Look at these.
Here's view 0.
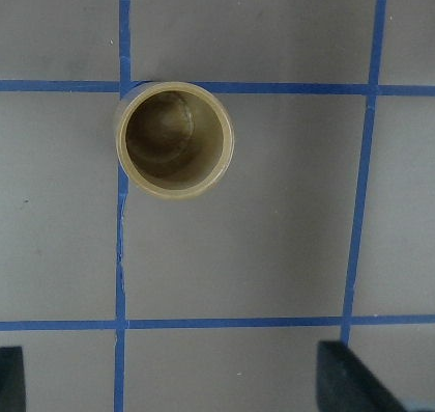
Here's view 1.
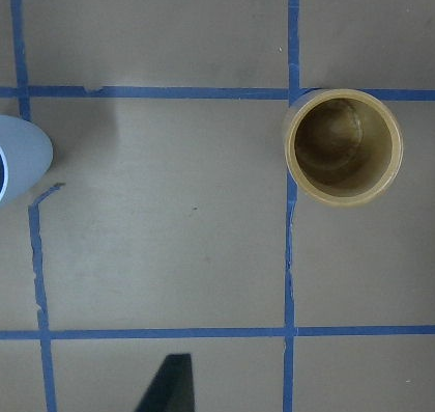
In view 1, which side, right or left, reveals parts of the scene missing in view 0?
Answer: Left
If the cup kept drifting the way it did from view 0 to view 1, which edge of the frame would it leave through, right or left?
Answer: Right
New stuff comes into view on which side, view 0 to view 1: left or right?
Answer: Left
